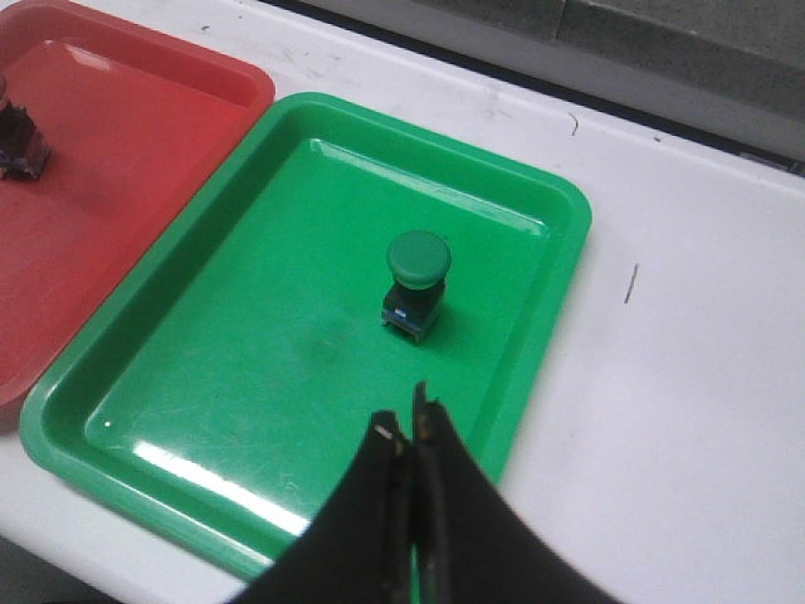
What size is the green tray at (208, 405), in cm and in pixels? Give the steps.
Actual size ≈ 25.6 cm
Edges: (154, 245), (512, 436)
Apparent size = √((512 - 154)² + (436 - 245)²) = 406 px
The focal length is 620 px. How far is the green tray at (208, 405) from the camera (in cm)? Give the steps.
Depth = focal length · actual size / apparent size = 620 · 25.6 / 406 = 39.1 cm
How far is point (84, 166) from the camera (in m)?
0.475
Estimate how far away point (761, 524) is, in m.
0.359
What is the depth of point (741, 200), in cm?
49.6
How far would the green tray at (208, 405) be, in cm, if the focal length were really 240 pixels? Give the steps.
Depth = focal length · actual size / apparent size = 240 · 25.6 / 406 = 15.1 cm
